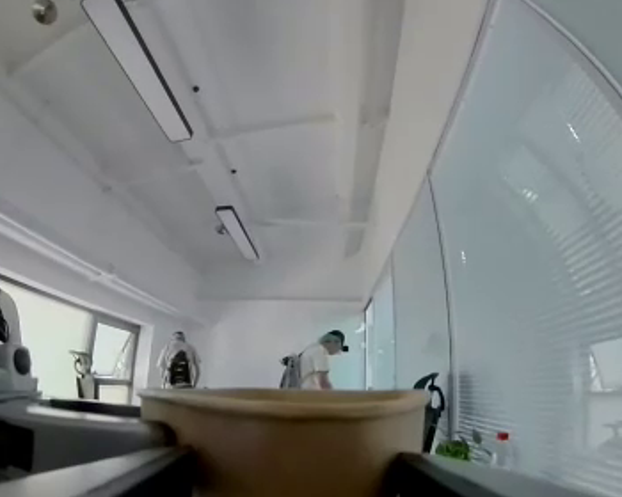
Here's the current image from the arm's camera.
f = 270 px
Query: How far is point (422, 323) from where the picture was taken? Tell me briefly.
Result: Depth: 1.6 m.
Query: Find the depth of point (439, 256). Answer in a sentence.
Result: I'd estimate 1.5 m.
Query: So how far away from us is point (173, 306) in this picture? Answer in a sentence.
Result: I'd say 3.4 m.
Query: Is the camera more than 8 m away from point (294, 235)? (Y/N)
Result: N
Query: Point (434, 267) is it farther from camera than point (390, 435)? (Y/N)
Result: Y
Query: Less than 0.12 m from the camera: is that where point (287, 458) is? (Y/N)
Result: Y
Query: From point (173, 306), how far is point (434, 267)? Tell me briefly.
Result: Roughly 3.3 m in a straight line.
